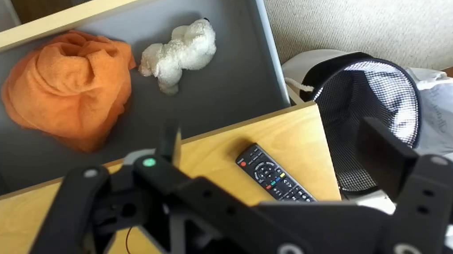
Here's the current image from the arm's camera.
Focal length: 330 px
Q1. Would a finger opening of 14 cm be too small for the orange cloth @ (71, 86)?
A1. Yes.

Q2. To move the open drawer @ (95, 6) onto the spot where the orange cloth @ (71, 86) is, which way and how far in camera left/right, up/down and forward/back? I need it in centimetres. Roughly is fine.
A2. Left by 7 cm, down by 13 cm, forward by 8 cm.

Q3. Using the orange cloth @ (71, 86) as the anchor, say whether the teddy bear is right or left of it in the image.
A3. Right.

Q4. To get to the open drawer @ (95, 6), what vertical direction in the photo does the teddy bear need to move in?
A4. Up.

